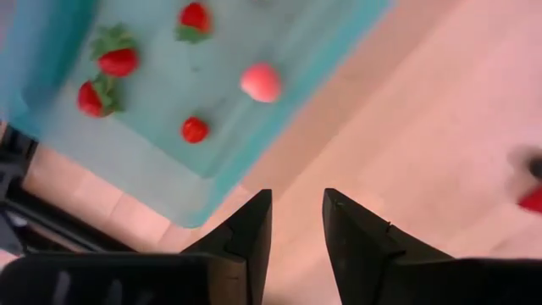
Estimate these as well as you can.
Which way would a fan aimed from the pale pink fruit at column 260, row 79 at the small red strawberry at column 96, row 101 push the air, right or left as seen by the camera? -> Left
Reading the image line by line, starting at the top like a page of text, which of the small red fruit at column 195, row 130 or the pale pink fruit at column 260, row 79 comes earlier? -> The pale pink fruit
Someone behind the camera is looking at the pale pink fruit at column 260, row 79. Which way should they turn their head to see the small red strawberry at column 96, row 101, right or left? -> Left
